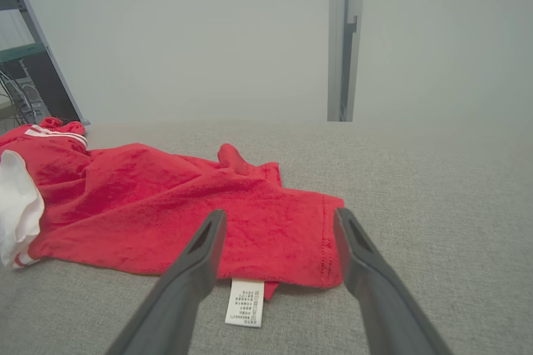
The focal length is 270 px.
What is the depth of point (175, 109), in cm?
87.1
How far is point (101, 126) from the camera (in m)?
0.515
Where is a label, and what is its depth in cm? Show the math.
Position in the image: (244, 302)
Opposite edges: (228, 301), (262, 304)
Size in the image = sqrt((262 - 228)^2 + (304 - 301)^2) = 34 px
Actual size: about 2.3 cm
Distance from the camera = focal length * actual size / size in the image = 270 * 2.3 / 34 = 18.3 cm
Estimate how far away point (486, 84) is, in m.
0.584
